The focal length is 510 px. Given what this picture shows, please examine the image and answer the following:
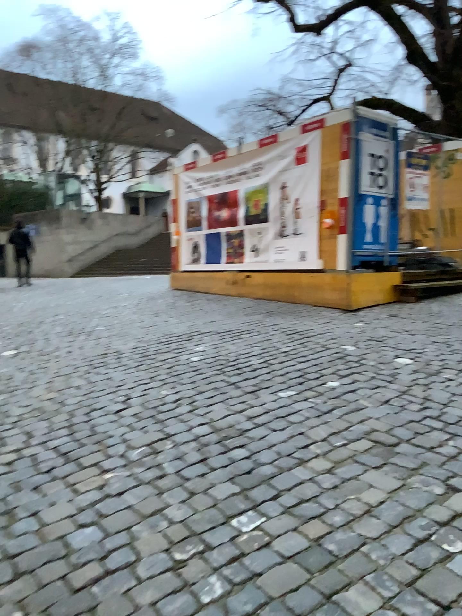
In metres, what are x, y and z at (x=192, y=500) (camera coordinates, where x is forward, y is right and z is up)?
(2.37, -0.17, -0.92)

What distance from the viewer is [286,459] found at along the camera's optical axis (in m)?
2.74

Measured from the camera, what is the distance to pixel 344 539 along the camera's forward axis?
2.05 metres

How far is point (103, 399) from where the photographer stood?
3758mm

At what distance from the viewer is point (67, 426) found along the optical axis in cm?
330

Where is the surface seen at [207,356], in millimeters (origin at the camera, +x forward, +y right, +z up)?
(4836, -218, -520)

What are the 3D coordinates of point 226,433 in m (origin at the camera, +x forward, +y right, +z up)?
(3.09, -0.02, -0.80)

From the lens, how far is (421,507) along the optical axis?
7.37 feet

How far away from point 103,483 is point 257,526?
0.85 m

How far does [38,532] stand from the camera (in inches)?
85.8

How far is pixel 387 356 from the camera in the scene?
4609 millimetres

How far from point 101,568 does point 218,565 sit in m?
0.45

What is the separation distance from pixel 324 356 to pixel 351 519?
2.60 meters

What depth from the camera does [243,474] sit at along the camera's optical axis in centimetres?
259

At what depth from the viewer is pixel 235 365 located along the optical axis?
4.50 m

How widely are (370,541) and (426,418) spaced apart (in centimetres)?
137

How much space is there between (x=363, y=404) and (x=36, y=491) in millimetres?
2115
